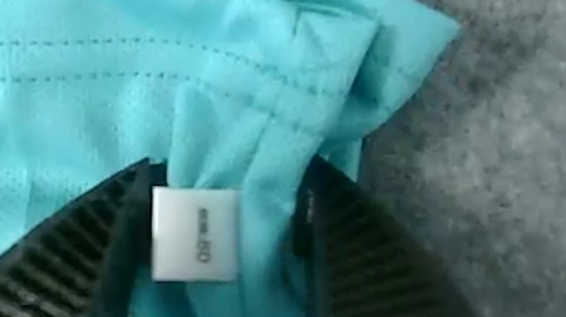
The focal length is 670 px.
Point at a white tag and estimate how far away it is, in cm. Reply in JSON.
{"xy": [194, 235], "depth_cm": 12.2}
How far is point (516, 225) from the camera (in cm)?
13.2
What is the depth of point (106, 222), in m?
0.110
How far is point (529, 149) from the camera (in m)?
0.133
